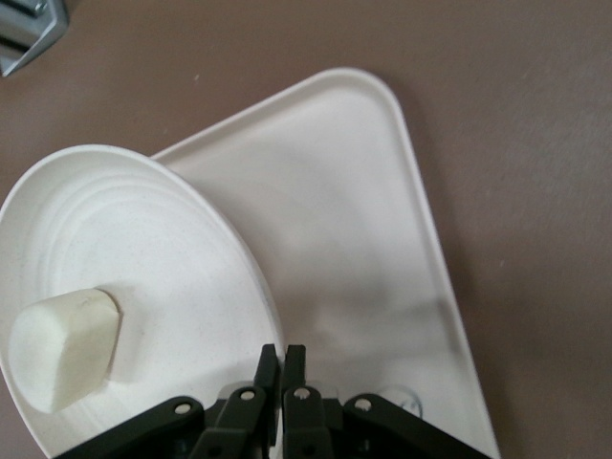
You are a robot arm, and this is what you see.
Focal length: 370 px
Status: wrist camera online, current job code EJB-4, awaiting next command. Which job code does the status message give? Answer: EJB-4
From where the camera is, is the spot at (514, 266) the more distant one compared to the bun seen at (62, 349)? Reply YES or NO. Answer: NO.
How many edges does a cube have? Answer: Twelve
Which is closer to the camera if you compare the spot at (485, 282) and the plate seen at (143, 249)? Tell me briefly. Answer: Closer: the spot at (485, 282)
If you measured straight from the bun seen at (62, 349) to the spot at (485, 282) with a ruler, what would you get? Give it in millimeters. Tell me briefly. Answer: Around 211 mm.
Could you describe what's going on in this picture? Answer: A round white plate holding a pale, smooth lump that looks like a plain bun overlaps a white rectangular tray on a brown surface. Black gripper fingers reach in from the bottom edge, and part of a silvery object shows in the top left corner.
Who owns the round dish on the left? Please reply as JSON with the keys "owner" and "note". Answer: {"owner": null, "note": "The photo doesn't show who owns it."}
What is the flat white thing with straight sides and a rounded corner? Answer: A tray
